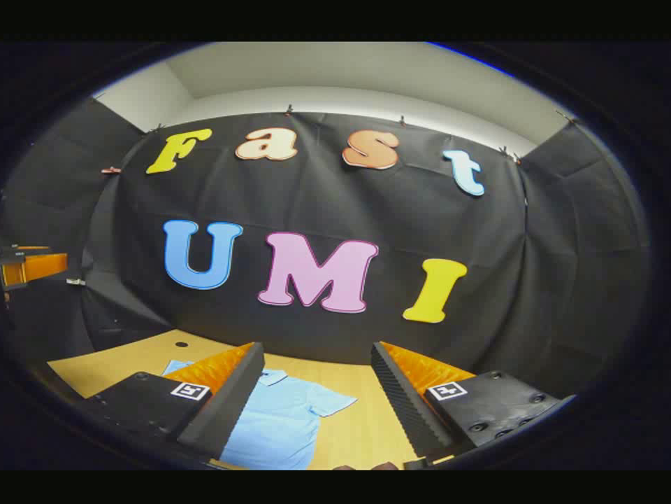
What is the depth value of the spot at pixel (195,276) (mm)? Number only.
667

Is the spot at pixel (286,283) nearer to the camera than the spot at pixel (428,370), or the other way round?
spot at pixel (428,370)

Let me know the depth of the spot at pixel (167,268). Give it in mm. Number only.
621

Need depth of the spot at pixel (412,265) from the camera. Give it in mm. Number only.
700

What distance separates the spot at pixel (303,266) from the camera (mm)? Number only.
686

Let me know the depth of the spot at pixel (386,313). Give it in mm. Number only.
711

